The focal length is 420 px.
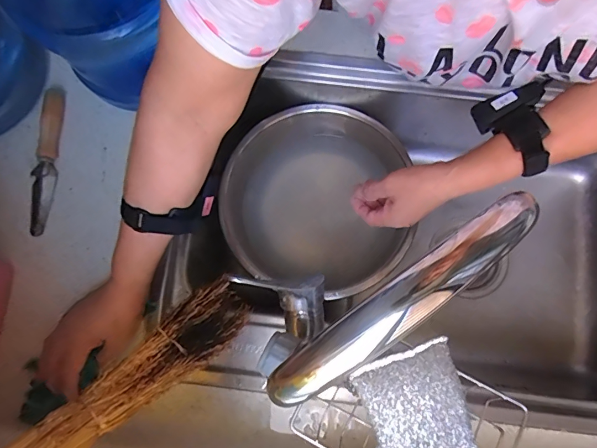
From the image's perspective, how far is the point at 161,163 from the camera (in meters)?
0.401

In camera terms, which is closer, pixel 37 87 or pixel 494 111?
pixel 494 111

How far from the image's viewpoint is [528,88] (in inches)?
16.66

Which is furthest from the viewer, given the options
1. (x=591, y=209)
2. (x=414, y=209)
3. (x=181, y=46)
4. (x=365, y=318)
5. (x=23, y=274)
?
(x=591, y=209)

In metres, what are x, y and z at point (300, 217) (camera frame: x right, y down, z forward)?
(0.005, -0.012, 0.735)

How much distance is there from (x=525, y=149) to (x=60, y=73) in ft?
1.943

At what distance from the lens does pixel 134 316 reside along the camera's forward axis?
48.9 centimetres

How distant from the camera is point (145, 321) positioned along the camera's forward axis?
0.525 metres

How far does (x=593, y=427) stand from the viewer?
48.1 cm

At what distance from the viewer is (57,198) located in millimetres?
573

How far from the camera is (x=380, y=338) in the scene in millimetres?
178

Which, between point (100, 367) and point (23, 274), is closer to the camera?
point (100, 367)

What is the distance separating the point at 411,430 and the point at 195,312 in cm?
23.6

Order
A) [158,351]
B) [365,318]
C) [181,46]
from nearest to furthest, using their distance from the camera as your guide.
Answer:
1. [365,318]
2. [181,46]
3. [158,351]

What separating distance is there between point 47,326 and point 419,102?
0.644 m

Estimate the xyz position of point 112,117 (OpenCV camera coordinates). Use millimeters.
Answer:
(-253, -146, 598)

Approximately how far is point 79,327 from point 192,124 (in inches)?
10.64

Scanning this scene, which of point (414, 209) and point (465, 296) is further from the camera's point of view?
point (465, 296)

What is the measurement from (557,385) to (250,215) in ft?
1.874

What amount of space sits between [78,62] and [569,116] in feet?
1.819

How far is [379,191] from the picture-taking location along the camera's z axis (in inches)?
18.67

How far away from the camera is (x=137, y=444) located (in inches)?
18.45

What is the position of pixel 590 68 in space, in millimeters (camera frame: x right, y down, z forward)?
(248, -132, 341)
